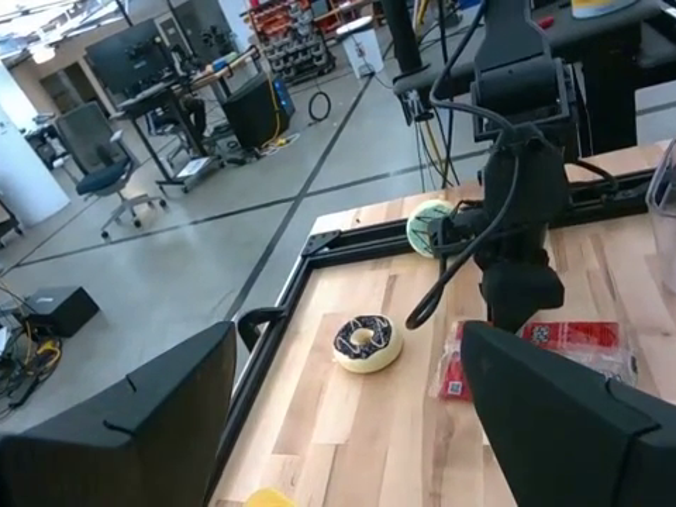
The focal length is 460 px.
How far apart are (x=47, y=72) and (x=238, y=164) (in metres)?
2.869

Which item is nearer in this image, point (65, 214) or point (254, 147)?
point (254, 147)

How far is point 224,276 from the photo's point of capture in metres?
2.891

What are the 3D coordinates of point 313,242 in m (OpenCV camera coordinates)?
(-0.045, -0.019, 0.811)

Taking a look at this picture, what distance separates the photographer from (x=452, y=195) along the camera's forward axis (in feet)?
2.596

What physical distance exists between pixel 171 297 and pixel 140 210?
2250 millimetres

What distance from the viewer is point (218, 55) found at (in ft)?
17.188

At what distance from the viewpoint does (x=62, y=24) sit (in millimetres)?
5310

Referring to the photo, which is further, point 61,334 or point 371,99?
point 371,99

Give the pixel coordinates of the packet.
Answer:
(572, 334)

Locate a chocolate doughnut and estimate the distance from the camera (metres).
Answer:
(362, 342), 0.547 metres

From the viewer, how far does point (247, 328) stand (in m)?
0.670

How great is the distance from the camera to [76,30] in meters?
5.286

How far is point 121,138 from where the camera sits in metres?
4.539

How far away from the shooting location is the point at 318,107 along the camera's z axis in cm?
538.8

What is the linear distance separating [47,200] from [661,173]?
6.383 m

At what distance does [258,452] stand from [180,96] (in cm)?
460.6

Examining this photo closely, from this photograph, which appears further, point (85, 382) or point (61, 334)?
point (61, 334)

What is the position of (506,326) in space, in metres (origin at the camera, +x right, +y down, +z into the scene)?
(0.164, 0.071, 0.455)
